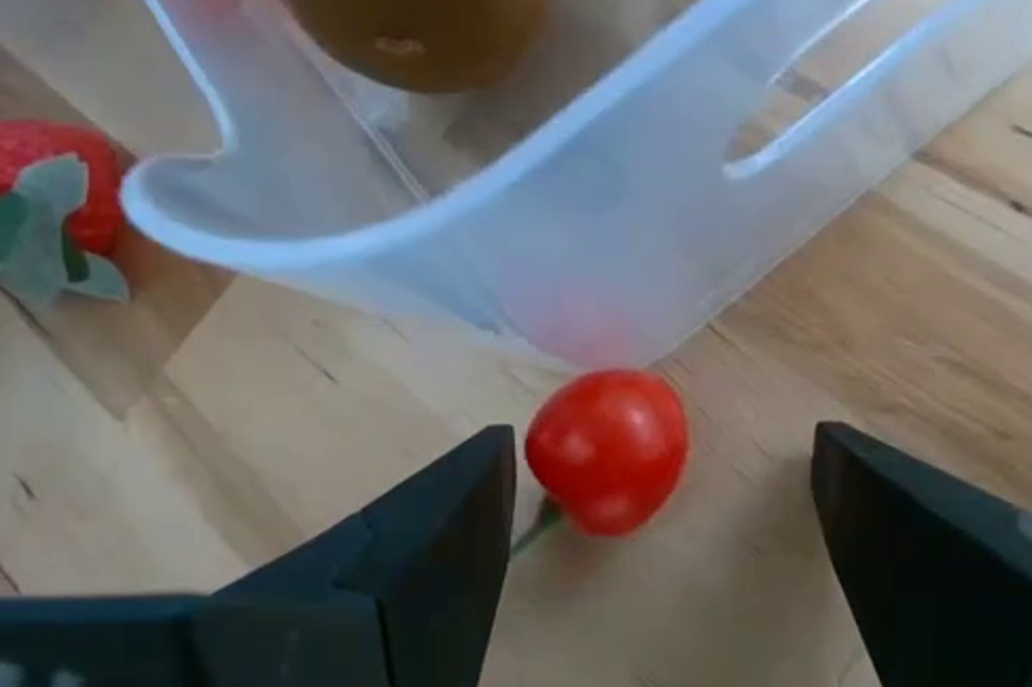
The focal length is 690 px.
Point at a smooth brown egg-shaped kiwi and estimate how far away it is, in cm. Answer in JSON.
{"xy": [422, 18], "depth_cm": 10.4}
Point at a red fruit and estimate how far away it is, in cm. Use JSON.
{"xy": [607, 439], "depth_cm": 9.7}
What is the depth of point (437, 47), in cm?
10.8
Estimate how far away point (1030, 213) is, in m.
0.12
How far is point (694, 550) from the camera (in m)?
0.12
